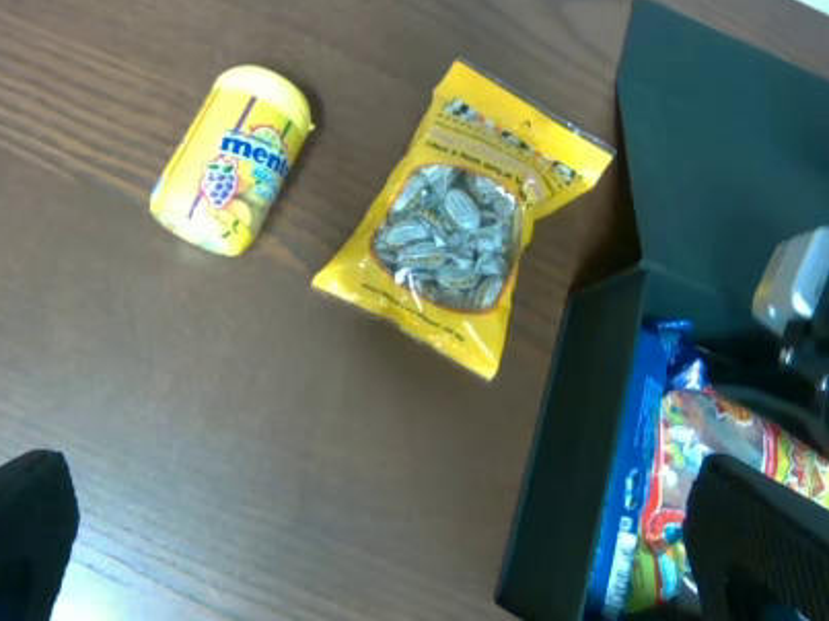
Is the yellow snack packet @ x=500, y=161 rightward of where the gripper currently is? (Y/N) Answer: Y
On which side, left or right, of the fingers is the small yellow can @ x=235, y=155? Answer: left
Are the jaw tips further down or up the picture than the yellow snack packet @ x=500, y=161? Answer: down
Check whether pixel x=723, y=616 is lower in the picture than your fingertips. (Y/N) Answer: Y
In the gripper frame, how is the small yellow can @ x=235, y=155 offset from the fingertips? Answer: left: 7.0 centimeters, down: 3.1 centimeters, forward: 24.9 centimeters
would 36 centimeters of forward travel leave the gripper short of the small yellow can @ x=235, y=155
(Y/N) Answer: N
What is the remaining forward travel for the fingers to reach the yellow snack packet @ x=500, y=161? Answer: 30.0 centimeters
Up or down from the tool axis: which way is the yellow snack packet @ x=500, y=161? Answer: down
